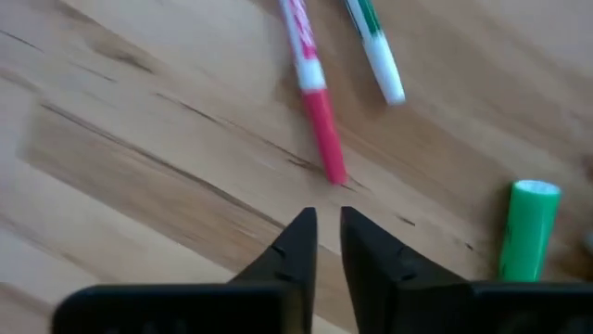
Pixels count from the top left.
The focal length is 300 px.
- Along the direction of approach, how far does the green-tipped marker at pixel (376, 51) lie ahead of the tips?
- 4.4 cm
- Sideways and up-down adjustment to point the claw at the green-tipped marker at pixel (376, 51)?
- 2.3 cm to the right; 5.7 cm up
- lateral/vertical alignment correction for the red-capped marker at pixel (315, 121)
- 0.4 cm to the left; 2.7 cm up
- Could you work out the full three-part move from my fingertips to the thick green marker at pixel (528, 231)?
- 10.3 cm to the right; 2.5 cm down; 3.2 cm forward
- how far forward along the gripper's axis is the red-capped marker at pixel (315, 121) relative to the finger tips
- 4.5 cm
